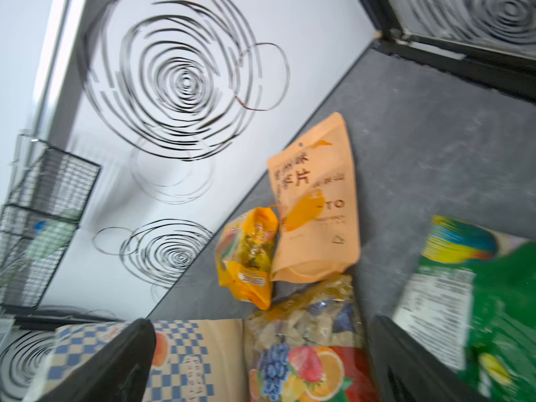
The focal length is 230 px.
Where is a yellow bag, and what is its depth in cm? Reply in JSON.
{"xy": [245, 247], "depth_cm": 38.0}
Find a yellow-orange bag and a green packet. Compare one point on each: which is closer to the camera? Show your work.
Yellow-orange bag: pixel (312, 173), depth ≈ 38.7 cm
Green packet: pixel (492, 307), depth ≈ 15.1 cm
Depths: 15.1 < 38.7
Closer to the camera: green packet
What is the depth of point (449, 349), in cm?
16.2
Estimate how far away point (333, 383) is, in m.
0.224
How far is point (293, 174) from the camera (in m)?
0.407
